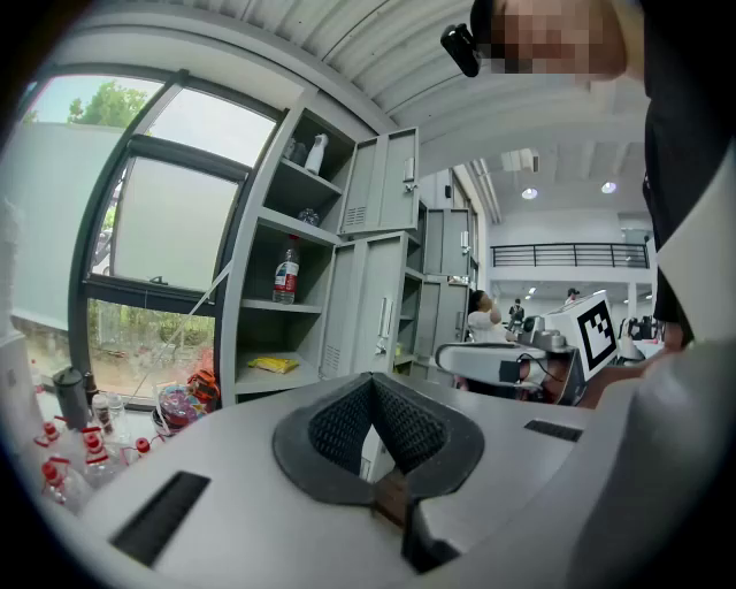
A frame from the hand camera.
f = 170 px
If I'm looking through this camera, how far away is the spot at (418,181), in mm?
445mm.

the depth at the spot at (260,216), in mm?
377mm.

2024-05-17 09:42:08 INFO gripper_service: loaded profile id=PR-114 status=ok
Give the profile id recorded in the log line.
The profile id is PR-114.

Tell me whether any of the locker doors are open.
Yes, some are open.

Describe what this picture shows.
A fisheye view past a gripper shows open grey metal lockers beside a window, plastic bottles on the floor, and a few people in a bright indoor space.

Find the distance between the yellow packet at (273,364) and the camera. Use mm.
468mm.

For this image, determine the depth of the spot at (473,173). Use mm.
3728mm.

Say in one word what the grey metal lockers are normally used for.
Storage

